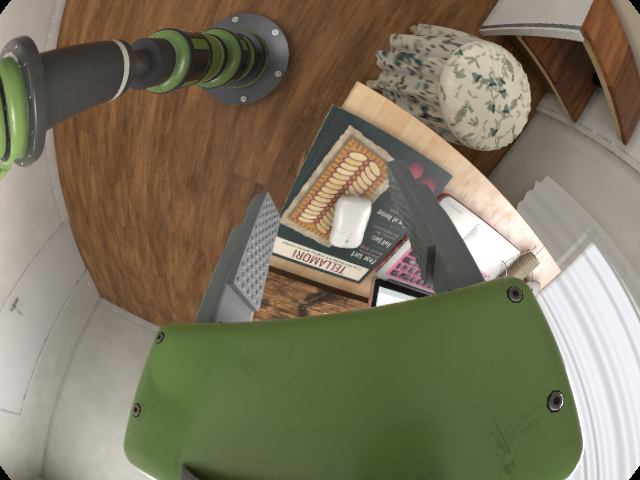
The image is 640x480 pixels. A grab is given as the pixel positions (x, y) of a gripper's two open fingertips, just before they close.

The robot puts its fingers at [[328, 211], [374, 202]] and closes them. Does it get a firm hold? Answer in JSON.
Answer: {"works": true}

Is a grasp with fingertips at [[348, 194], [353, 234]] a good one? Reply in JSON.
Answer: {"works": false, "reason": "finger_hits_object"}

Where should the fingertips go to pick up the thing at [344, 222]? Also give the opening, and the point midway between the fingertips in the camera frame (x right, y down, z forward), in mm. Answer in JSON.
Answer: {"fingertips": [[327, 218], [370, 223]], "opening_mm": 76, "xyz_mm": [50, -32, 396]}

